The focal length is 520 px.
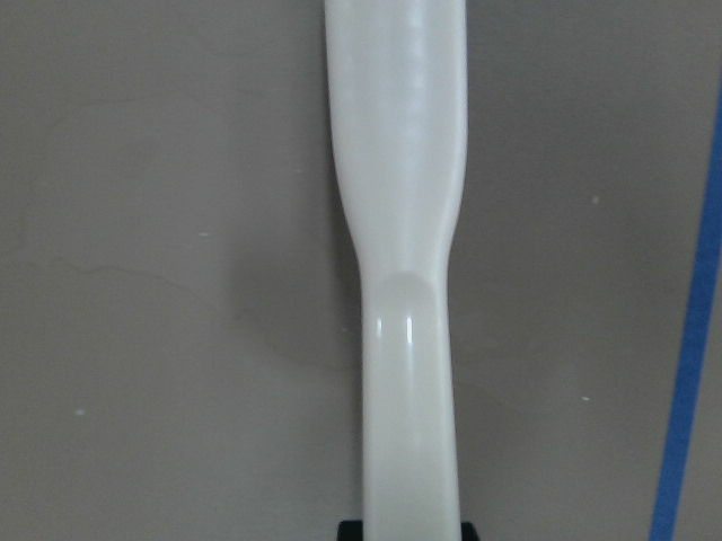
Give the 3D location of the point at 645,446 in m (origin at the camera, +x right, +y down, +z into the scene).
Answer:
(0.120, 0.076, 0.220)

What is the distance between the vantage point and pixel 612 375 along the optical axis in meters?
0.218

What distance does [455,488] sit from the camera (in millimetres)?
129

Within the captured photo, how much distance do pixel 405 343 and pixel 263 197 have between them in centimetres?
11.2

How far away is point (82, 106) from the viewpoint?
0.710 feet

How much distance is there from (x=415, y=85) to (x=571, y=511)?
19.3 centimetres

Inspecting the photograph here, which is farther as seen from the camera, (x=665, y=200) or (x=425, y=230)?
(x=665, y=200)

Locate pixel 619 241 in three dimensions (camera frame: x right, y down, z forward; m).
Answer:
(0.104, -0.011, 0.212)

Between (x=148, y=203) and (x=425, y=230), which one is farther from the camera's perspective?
(x=148, y=203)

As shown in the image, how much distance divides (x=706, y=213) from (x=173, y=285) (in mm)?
222

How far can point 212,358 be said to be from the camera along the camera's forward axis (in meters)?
0.226

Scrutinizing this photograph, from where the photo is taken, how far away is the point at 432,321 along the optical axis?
0.132 metres

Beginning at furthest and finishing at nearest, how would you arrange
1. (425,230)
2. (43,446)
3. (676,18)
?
(43,446) → (676,18) → (425,230)

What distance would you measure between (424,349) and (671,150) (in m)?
0.148

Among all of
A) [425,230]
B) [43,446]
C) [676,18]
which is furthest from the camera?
[43,446]

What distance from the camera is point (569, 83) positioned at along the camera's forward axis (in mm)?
206

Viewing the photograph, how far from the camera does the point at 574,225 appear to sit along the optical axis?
212mm

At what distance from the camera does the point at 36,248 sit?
8.80 inches

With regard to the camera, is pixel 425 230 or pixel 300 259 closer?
pixel 425 230

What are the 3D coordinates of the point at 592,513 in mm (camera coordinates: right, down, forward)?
(99, 106, 225)

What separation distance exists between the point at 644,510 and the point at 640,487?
0.035ft

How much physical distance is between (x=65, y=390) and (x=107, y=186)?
0.092m

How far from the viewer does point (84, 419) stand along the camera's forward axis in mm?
231
